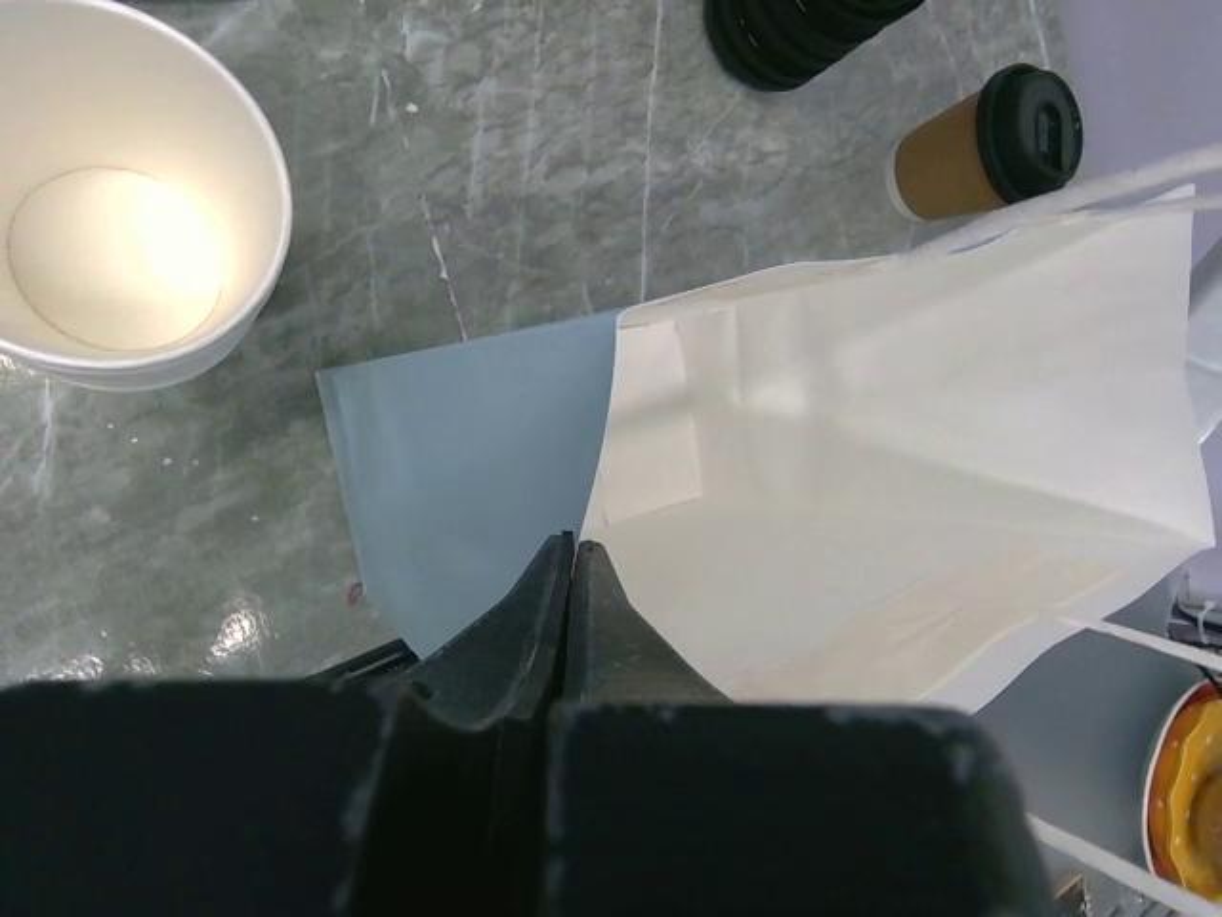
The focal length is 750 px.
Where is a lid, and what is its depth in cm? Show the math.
Position in the image: (1028, 119)
Opposite edges: (1010, 68), (1047, 191)
Apparent size = √((1047 - 1010)² + (191 - 68)²) = 128 px
Actual size ≈ 7.7 cm
Depth = focal length × actual size / apparent size = 750 × 7.7 / 128 = 45.1 cm
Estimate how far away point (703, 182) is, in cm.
46.2
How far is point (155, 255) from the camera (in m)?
0.253
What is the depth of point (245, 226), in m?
0.230
